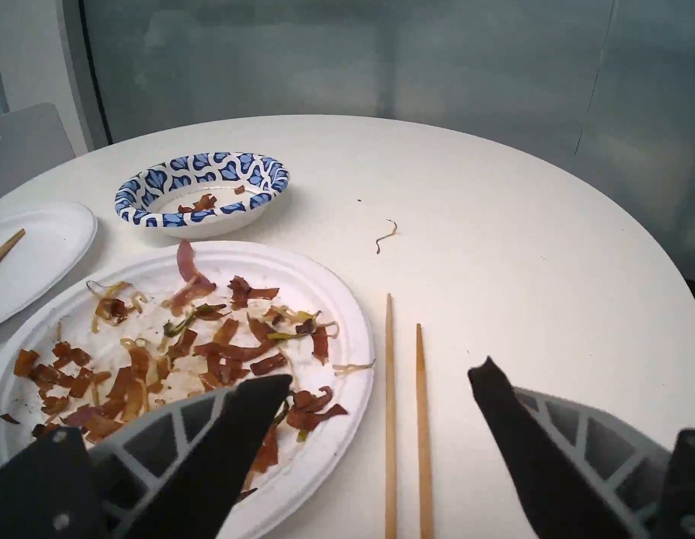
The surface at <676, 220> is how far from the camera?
72 cm
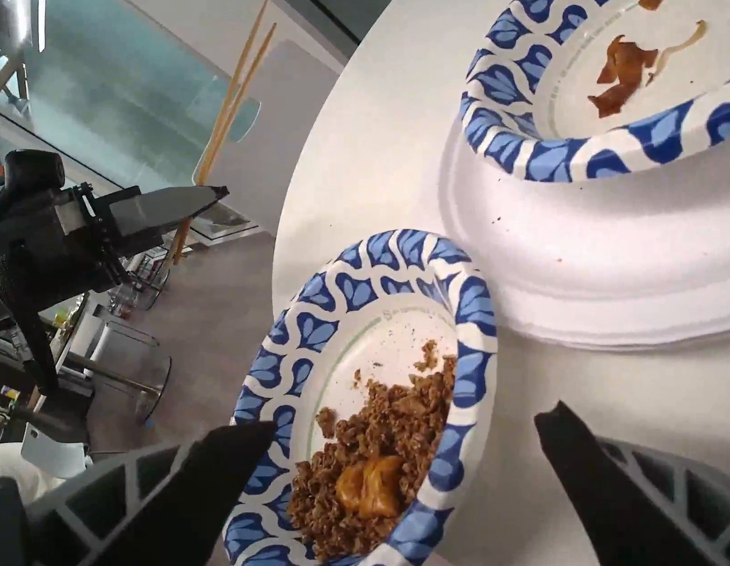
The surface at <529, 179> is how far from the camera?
15 cm
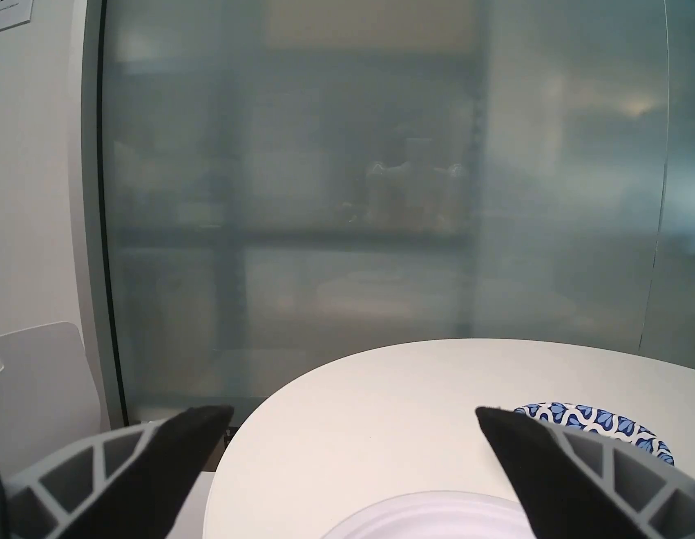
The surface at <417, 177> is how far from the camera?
91 cm
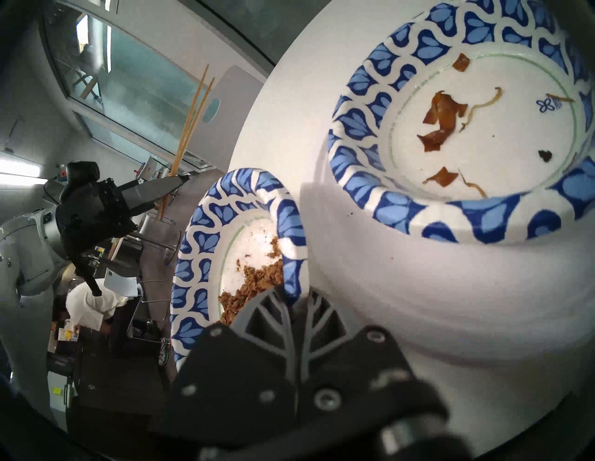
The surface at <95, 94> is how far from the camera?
240 cm
